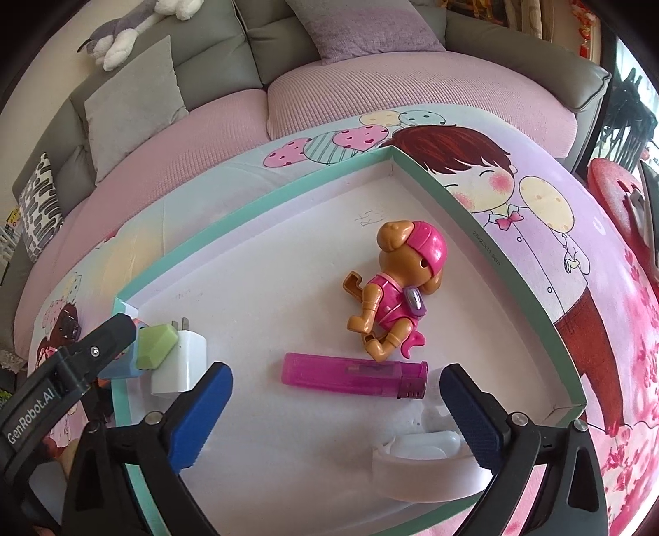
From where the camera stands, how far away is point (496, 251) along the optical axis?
0.412 feet

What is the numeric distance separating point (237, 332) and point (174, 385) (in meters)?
0.06

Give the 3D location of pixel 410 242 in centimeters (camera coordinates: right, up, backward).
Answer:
(3.9, 2.5, -12.4)

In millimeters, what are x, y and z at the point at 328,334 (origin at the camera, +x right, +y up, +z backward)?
(-4, -26, -150)

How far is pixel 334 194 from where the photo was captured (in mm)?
198

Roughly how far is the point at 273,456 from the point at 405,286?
0.12 meters

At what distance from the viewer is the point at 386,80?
1.102ft

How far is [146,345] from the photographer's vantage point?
128 millimetres

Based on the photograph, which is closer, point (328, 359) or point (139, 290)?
point (328, 359)

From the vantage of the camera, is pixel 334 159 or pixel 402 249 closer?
pixel 402 249

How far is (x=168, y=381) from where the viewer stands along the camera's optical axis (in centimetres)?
12.8

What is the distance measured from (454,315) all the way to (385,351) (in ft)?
0.17

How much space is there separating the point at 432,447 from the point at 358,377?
5.4 centimetres

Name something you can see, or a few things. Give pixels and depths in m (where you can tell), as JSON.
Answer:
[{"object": "pink lighter", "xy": [354, 375], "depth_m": 0.128}, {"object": "white band", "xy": [428, 466]}, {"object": "toy dog", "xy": [395, 289], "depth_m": 0.129}]

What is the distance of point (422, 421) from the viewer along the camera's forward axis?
0.12 meters

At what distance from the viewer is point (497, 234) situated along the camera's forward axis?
15.2 cm

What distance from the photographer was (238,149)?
34.0 cm

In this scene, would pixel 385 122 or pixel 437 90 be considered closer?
pixel 385 122
